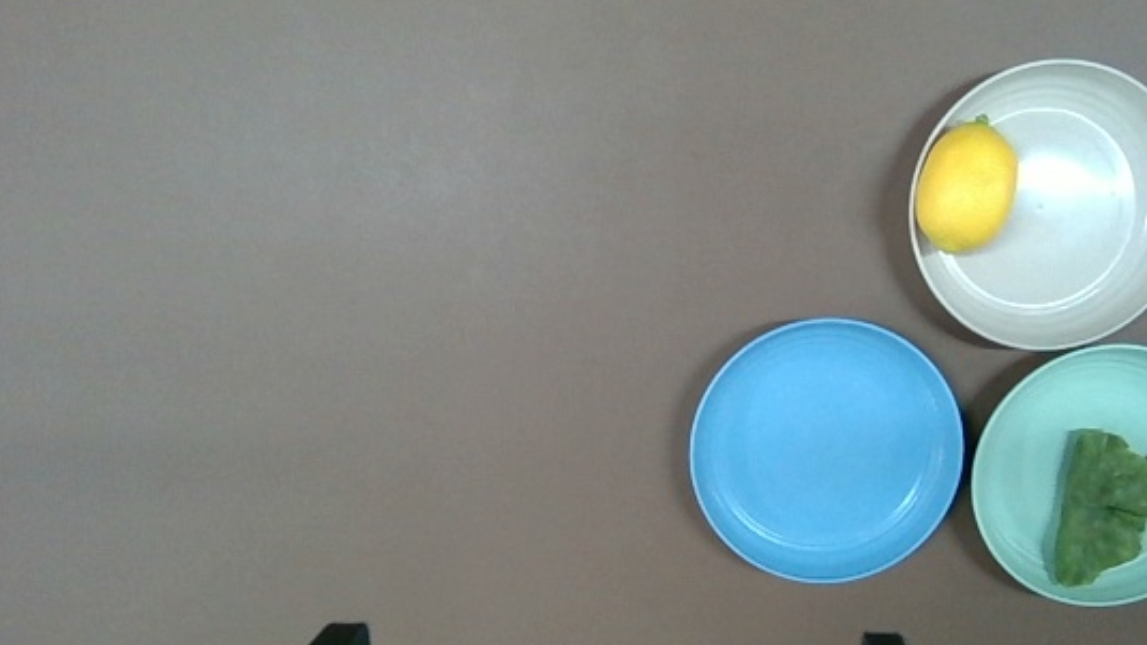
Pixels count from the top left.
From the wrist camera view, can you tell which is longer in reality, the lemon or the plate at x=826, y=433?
the plate

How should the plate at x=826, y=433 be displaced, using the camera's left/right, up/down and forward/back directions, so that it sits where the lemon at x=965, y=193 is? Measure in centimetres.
right by 7.4 cm, then up by 16.3 cm, then back by 8.6 cm

